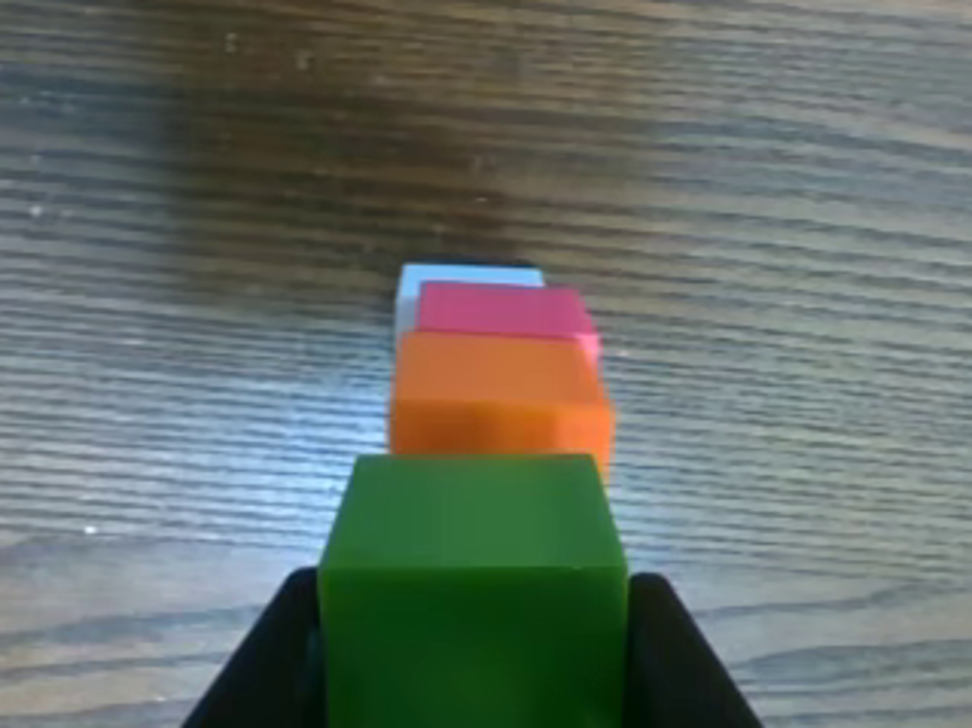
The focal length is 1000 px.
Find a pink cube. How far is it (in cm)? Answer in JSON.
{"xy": [513, 315], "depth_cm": 15.0}
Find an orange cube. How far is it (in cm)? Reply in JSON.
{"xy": [504, 412], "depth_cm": 12.4}
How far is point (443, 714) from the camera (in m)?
0.089
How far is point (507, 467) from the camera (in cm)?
10.8
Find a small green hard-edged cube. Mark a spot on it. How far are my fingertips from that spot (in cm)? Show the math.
Where the fingertips would meet: pixel (473, 630), depth ≈ 9.9 cm
Small green hard-edged cube: pixel (476, 589), depth ≈ 8.8 cm
Ahead = object depth - fingertip depth = 8.8 - 9.9 = -1.1 cm
Right of the fingertips ≈ 0.0 cm
Down from the fingertips ≈ -0.7 cm
Distance = sqrt(ahead^2 + right^2 + down^2) = sqrt((-1.1)^2 + 0.0^2 + (-0.7)^2) = 1.3 cm
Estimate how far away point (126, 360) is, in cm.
19.3
